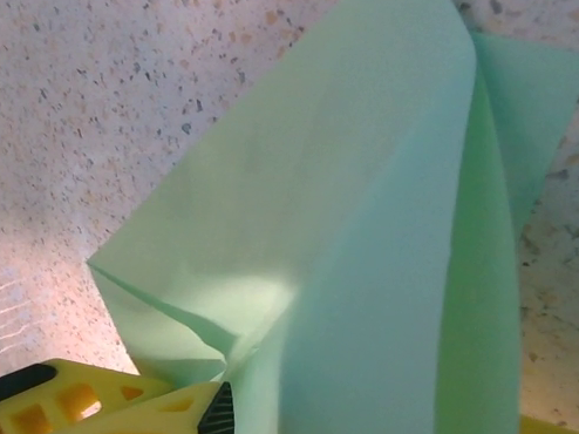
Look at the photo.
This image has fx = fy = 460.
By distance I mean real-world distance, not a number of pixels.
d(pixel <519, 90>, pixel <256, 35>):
2 inches
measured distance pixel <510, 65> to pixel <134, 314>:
5 inches
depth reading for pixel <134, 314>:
5 inches
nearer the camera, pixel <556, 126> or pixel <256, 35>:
pixel <556, 126>
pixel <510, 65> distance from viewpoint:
3 inches
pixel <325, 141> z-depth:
4 inches
